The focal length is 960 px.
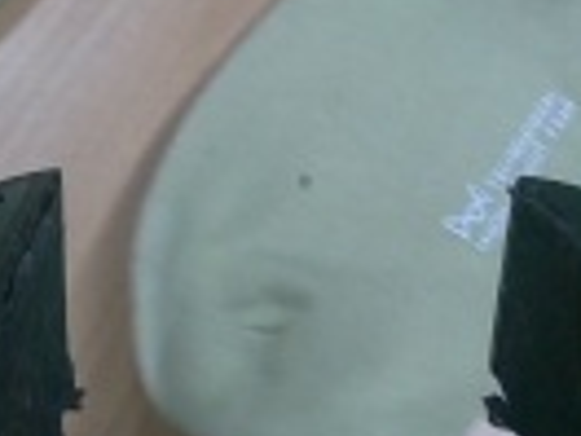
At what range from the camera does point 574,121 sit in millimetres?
207

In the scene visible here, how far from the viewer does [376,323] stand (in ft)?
0.578

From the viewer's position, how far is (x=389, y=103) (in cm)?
19.8

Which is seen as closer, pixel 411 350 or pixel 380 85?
pixel 411 350

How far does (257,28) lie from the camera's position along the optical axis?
198 millimetres

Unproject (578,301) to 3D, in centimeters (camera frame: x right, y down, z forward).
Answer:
(2.6, 0.8, 9.2)

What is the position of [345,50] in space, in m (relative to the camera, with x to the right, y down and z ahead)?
(0.011, -0.035, 0.200)

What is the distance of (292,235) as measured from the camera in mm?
180

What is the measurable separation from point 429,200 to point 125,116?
0.061 metres

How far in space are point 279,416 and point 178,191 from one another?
0.045 metres

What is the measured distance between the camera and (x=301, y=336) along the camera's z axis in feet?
0.564

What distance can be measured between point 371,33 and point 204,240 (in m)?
0.060

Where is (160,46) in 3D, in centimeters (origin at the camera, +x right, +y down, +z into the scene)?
(-2.7, -3.5, 19.2)

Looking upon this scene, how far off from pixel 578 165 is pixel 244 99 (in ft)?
0.232

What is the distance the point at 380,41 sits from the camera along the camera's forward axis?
0.203 m

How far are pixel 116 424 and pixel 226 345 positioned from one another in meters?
0.024

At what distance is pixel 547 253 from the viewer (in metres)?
0.098

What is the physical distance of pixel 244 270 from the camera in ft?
0.576

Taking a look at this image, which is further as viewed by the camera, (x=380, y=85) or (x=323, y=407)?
(x=380, y=85)

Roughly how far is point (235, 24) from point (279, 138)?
0.092 ft
